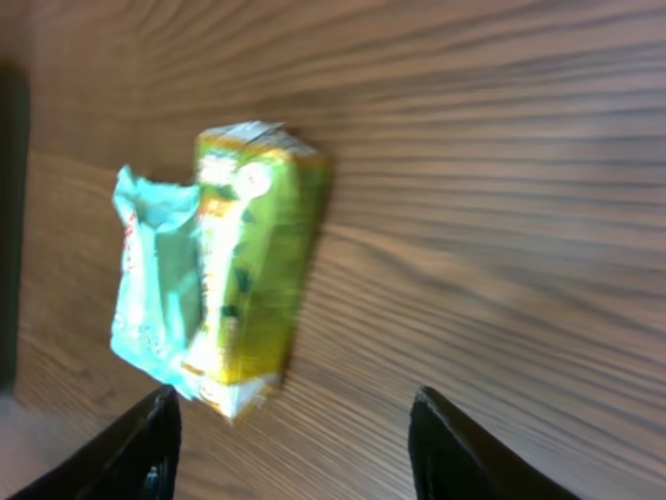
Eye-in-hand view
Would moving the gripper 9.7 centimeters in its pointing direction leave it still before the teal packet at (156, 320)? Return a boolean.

true

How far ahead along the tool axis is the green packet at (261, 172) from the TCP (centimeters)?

11 centimeters

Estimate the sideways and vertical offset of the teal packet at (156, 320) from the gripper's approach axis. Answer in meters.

0.08 meters left and 0.07 meters down

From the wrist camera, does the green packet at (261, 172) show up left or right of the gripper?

left

